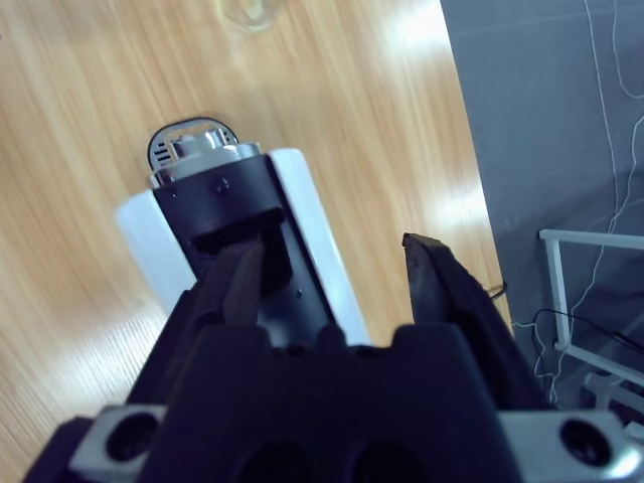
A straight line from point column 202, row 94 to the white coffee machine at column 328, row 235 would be 0.25 m long.
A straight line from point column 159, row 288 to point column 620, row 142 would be 2.57 m long.
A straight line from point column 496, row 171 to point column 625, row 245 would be 0.61 m long.
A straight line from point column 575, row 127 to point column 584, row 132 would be 0.09 m long.
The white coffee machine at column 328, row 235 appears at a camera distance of 0.16 m.
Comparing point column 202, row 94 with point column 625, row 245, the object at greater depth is point column 625, row 245.
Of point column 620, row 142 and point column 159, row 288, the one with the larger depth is point column 620, row 142.
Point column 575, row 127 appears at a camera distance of 1.60 m.
